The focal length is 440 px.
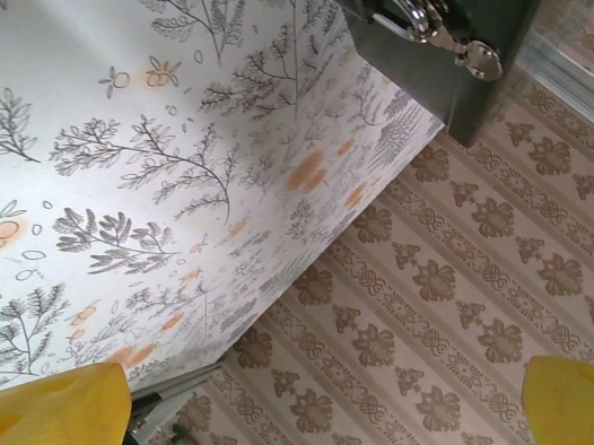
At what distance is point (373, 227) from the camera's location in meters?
0.728

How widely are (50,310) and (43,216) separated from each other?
0.229ft

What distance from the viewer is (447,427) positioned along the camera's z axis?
0.658m

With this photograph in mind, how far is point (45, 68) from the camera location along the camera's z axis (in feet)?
0.387

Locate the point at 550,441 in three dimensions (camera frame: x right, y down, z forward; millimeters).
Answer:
(49, 42, 82)

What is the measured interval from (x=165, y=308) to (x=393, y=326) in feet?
1.500

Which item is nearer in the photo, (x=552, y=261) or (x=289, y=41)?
(x=289, y=41)

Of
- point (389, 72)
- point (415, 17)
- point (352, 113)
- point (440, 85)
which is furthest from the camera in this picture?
point (352, 113)

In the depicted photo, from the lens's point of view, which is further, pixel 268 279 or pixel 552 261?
pixel 552 261

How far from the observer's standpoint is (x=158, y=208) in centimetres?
21.4

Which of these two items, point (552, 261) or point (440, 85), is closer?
point (440, 85)

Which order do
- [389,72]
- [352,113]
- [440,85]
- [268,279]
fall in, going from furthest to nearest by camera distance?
[268,279] > [352,113] > [389,72] > [440,85]

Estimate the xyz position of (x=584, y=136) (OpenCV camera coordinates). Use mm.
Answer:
(478, -144, 702)

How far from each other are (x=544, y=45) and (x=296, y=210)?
26.8 cm

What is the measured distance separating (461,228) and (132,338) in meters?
0.551

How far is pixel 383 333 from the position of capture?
0.696m

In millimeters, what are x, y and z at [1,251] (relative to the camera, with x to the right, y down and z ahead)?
(-103, 10, 156)

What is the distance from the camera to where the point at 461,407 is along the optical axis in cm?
66.0

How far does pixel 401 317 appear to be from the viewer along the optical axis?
2.283 ft

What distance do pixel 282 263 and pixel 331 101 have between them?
274 millimetres

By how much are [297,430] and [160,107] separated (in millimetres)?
645

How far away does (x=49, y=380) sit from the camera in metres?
0.085

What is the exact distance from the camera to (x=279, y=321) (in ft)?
2.374
